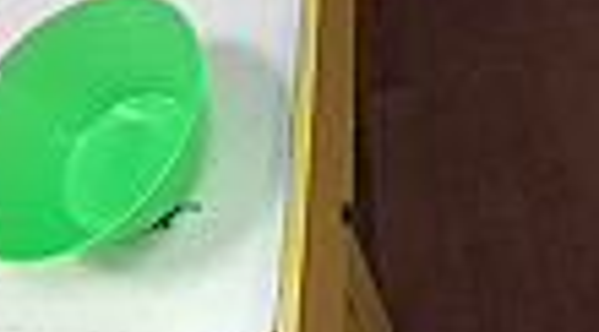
How far off is the green bowl near (x=78, y=122) from whoever took this picture in millimetres? 413
In terms of distance from the camera, by what margin does the point at (x=541, y=263) exceed the point at (x=176, y=209) in millimetres? 613
How far does the point at (x=422, y=323) lie from the point of view of this shot in millimetres? 972
I'm wondering how far the green bowl near (x=78, y=122) is from the point at (x=541, y=263). Use millimetres. 886
Where along the depth axis is the point at (x=465, y=57), counting from the camera in millimetres? 1231
So how far away from us is the point at (x=46, y=89) in this picture in millimetres? 395
How far does the point at (x=166, y=78) lie from the point of view of this shot in millimetres? 394
Depth reading at the point at (x=487, y=302) in millimetres? 959
